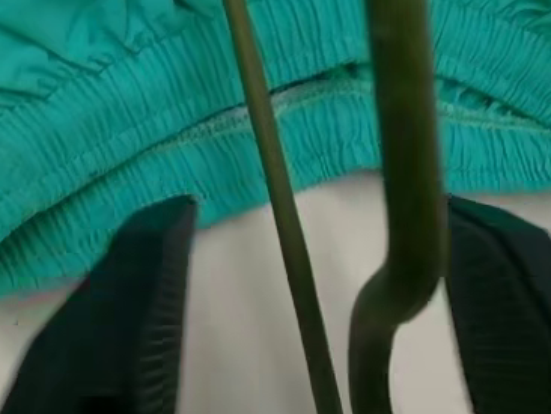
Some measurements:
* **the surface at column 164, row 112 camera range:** 0.154 m
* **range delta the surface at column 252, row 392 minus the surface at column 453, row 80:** -0.029 m
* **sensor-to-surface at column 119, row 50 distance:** 0.146 m
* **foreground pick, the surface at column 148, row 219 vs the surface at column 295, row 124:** the surface at column 148, row 219
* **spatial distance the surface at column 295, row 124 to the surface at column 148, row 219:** 0.095 m
